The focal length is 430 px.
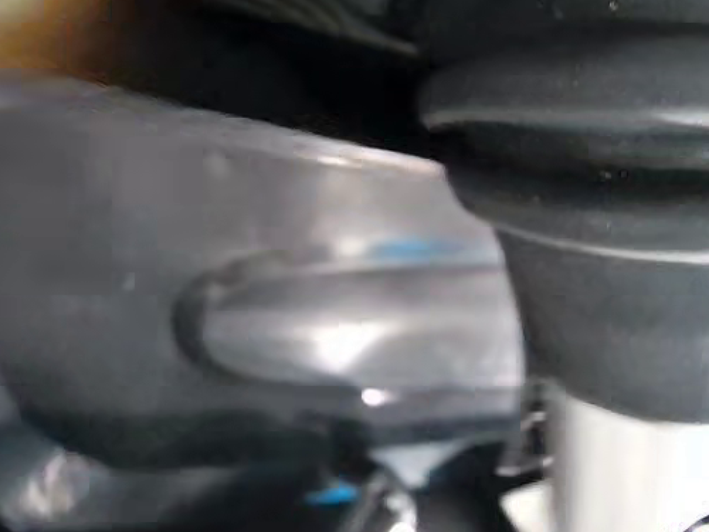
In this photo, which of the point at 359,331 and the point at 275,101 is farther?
the point at 359,331

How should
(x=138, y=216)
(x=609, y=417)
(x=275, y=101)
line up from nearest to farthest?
(x=609, y=417) → (x=275, y=101) → (x=138, y=216)

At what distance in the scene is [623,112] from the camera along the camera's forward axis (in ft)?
0.151

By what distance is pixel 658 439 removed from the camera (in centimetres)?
6.0

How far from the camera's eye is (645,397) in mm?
58

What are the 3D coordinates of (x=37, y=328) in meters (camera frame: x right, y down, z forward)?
(-0.078, 0.016, 0.106)

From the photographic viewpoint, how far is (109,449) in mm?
119

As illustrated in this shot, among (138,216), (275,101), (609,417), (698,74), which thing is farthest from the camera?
(138,216)

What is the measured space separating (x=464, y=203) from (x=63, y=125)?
77 millimetres

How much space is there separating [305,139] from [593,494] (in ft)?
0.274

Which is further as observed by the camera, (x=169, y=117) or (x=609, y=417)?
(x=169, y=117)

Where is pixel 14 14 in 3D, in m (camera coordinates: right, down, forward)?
(-0.060, -0.044, 0.078)

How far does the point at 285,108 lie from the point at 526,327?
0.059 metres

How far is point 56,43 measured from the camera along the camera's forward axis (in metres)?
0.078

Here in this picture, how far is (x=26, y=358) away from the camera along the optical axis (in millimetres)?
107

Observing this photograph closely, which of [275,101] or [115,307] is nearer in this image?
[275,101]

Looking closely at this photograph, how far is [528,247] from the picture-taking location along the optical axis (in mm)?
60

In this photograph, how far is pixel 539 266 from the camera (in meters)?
0.060

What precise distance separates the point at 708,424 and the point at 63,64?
116 mm

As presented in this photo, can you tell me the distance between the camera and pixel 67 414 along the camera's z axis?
114 mm

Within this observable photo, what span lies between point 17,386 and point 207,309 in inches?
1.96

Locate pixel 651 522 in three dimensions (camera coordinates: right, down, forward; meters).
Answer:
(0.047, 0.041, 0.067)
